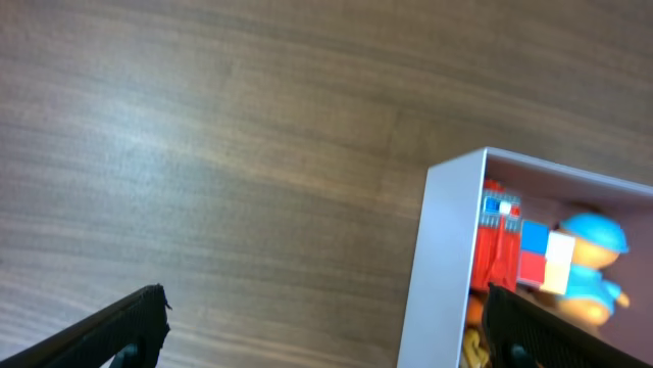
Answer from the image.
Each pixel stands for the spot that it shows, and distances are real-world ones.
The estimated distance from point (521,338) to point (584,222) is 29.2 centimetres.
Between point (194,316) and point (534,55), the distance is 43.4 centimetres.
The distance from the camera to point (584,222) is 29.9 centimetres.
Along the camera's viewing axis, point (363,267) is 30.5 centimetres out.
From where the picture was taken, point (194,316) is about 28.0 centimetres away.
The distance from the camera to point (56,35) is 29.3 centimetres.
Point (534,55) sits 36.3 centimetres from the camera.
